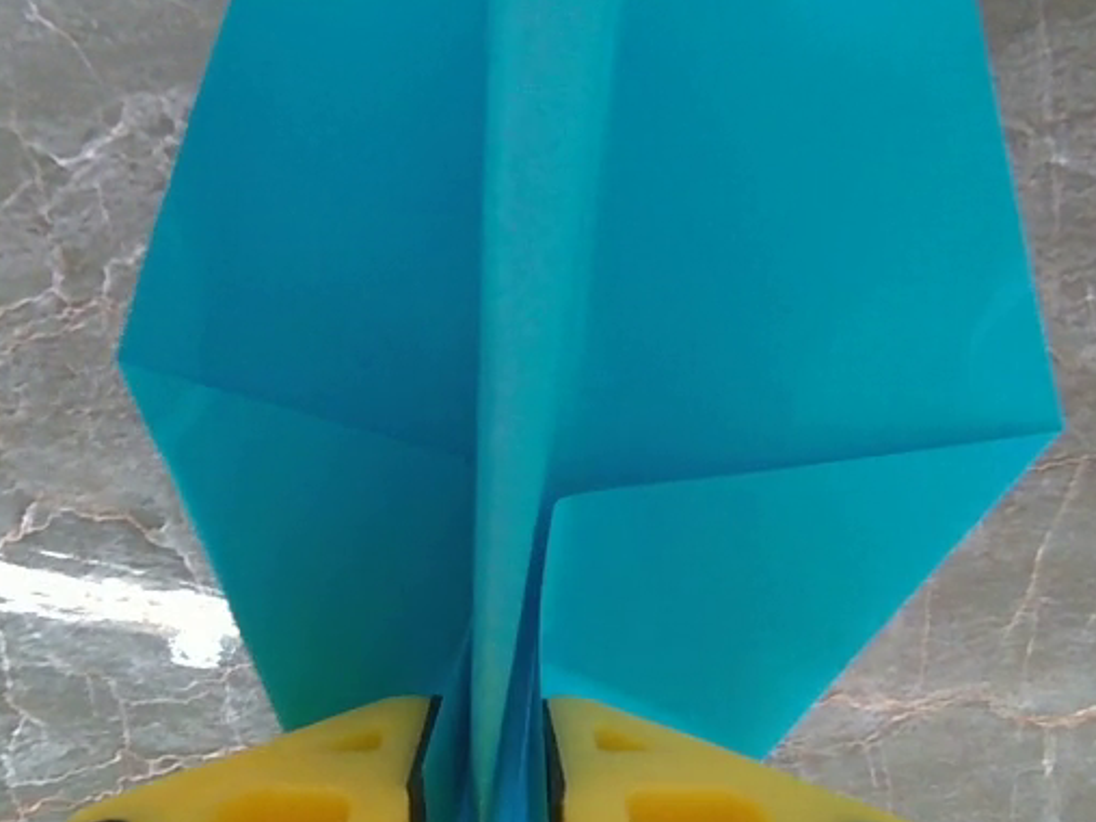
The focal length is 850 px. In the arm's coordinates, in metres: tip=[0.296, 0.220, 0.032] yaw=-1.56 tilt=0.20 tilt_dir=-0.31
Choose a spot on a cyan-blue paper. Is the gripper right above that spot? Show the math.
Cyan-blue paper: pixel (584, 340)
Where the gripper would land: (488, 677)
Error right in the image ≈ 0.011 m
Error up in the image ≈ 0.041 m
Image right, in the arm's axes = (cos(yaw), sin(yaw)) = (cos(-1.56), sin(-1.56)) = (0.011, -1.000)
Image up, in the arm's axes = (-sin(yaw), cos(yaw)) = (1.000, 0.011)
Move = error right * image right + error up * image up = 0.011 * (0.011, -1.000) + 0.041 * (1.000, 0.011) = (0.041, -0.011) m
New position = tip + move = (0.296, 0.220) + (0.041, -0.011) = (0.337, 0.209) m
Distance to move = sqrt(0.041^2 + (-0.011)^2) = 0.042 m
Lined up (within 0.02 m)? 0.042 >= 0.02, so no
